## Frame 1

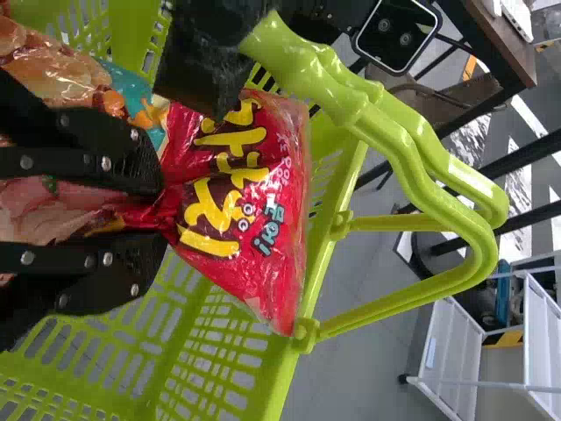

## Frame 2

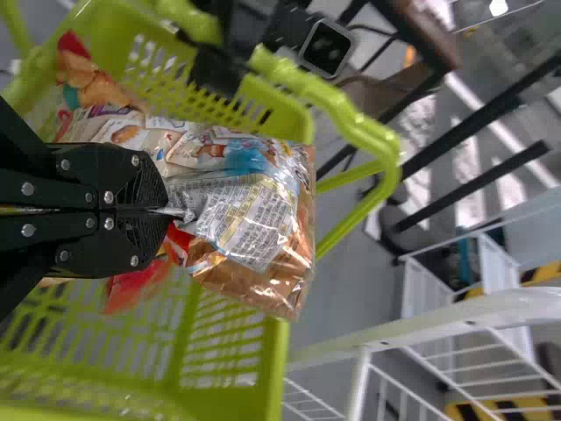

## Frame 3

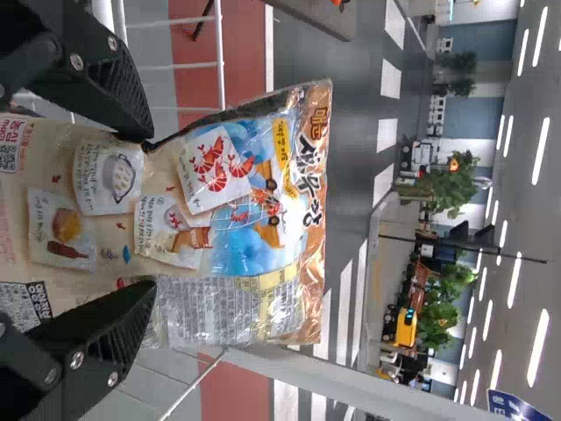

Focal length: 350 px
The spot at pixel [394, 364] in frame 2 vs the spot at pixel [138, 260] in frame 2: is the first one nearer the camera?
No
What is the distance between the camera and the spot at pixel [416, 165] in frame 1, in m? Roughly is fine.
0.1 m
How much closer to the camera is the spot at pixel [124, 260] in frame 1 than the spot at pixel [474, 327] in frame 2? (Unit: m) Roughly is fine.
0.1 m
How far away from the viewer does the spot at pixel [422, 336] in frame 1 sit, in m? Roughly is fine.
1.6 m
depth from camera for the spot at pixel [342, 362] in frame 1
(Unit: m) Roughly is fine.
1.4 m
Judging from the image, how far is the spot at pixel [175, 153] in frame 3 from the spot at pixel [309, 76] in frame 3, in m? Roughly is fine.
3.0 m
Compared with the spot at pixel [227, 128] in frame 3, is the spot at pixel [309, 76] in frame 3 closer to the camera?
No
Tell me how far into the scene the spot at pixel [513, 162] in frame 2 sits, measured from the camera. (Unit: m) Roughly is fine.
1.6 m
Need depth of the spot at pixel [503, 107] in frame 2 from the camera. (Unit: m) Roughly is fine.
1.5 m
